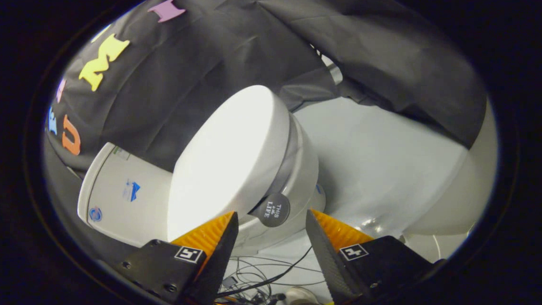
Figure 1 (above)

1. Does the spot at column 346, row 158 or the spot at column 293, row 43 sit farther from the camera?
The spot at column 293, row 43.
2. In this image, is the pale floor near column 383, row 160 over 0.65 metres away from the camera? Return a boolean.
False
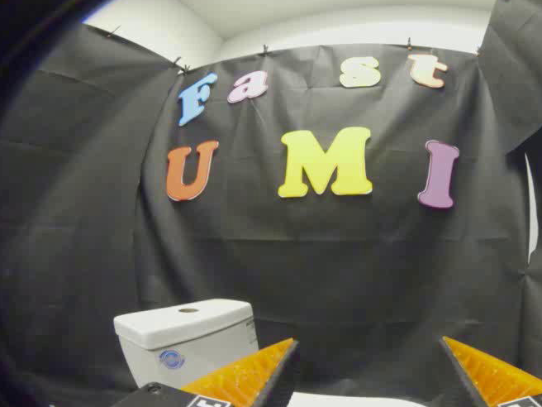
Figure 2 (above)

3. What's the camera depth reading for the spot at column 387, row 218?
0.974 metres.
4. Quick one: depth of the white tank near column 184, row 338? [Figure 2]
0.442 metres.
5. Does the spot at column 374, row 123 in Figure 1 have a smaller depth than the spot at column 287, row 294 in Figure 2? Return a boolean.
True
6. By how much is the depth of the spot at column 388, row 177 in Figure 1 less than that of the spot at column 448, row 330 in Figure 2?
0.416 metres.
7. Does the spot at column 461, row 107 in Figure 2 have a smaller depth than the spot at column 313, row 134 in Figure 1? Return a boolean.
False
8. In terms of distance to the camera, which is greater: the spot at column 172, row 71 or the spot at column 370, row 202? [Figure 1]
The spot at column 172, row 71.
